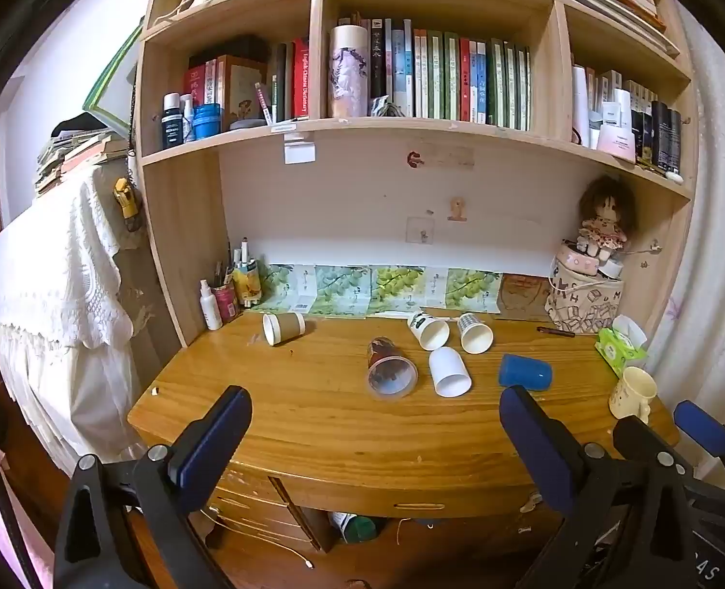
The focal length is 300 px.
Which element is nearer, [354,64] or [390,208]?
[354,64]

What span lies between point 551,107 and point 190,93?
2.469 feet

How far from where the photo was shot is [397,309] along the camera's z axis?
796 millimetres

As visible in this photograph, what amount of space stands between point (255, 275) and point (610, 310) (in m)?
0.995

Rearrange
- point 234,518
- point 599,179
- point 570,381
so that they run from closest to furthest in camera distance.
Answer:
point 570,381
point 599,179
point 234,518

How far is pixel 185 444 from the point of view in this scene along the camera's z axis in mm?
68

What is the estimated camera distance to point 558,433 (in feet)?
0.228

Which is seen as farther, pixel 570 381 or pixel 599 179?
pixel 599 179

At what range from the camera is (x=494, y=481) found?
1.121ft

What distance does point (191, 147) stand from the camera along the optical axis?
0.412 metres

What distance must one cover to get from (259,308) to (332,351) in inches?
11.80

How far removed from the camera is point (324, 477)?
369 millimetres

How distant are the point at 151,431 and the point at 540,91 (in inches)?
37.90

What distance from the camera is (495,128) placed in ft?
1.155

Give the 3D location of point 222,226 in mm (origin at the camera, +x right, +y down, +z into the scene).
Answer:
(-406, -197, 777)

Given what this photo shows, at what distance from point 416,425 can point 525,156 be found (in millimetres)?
671

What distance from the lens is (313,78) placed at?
0.354 m

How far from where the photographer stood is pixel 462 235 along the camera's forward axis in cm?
73.2

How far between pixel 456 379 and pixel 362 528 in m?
0.653

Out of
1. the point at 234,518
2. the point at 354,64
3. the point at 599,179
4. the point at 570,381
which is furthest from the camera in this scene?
the point at 234,518

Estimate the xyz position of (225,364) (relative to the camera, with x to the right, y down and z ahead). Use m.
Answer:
(-0.303, 0.152, 0.594)

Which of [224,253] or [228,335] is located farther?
[224,253]

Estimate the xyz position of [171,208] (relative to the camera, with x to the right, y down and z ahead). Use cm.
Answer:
(-43.5, -19.9, 55.3)
